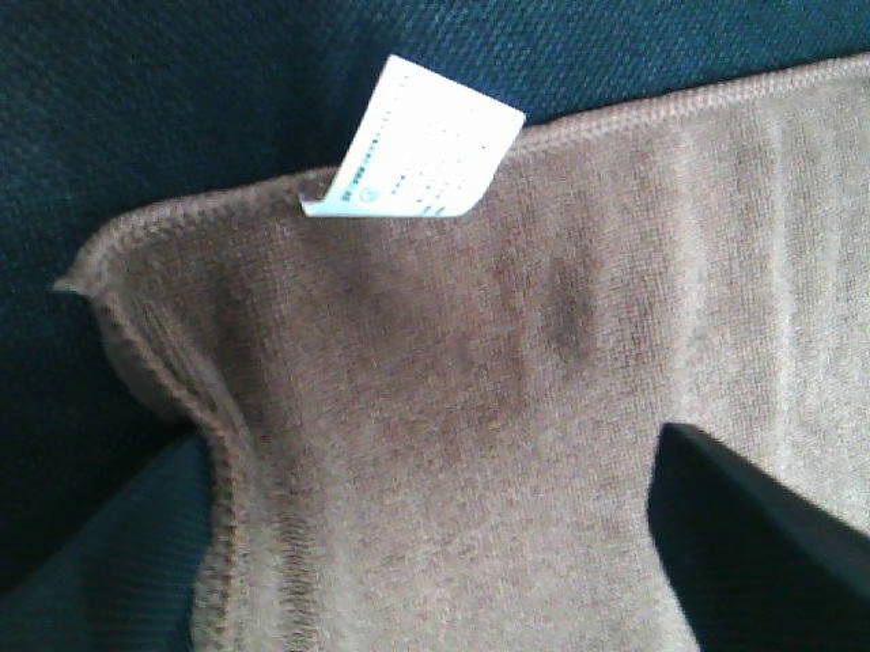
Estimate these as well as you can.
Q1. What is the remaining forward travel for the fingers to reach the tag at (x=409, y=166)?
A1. 2.1 centimeters

